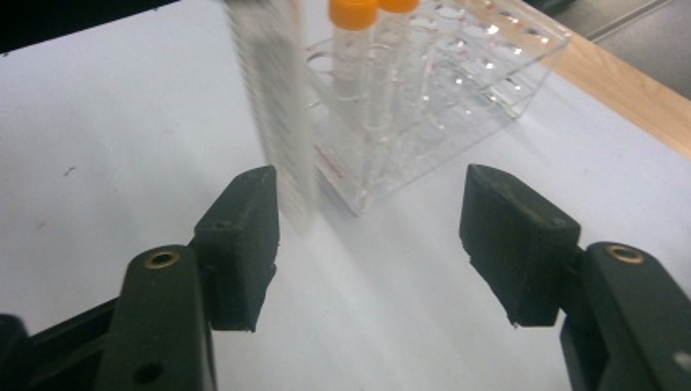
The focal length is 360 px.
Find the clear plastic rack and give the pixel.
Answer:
(440, 98)

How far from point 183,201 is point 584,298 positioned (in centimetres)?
22.2

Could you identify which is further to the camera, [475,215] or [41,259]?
[41,259]

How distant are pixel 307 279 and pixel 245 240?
13.8cm

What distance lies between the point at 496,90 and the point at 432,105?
0.291 ft

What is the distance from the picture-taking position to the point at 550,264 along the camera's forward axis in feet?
0.247

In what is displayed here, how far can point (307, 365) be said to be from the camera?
0.182 meters

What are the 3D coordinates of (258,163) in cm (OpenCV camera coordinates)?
(-6.0, -2.2, 24.7)

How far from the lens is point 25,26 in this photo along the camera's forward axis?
34.8 cm

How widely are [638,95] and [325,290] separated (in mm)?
341

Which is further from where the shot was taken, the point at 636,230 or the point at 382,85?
the point at 636,230

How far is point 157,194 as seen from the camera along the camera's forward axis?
23.2 cm

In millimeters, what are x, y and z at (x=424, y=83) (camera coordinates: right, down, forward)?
(43, -61, 194)

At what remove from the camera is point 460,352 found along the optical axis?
0.187 m

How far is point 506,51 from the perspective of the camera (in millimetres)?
209

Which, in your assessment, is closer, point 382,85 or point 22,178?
point 382,85

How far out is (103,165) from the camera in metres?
0.242

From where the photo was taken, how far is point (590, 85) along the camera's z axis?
1.084 ft
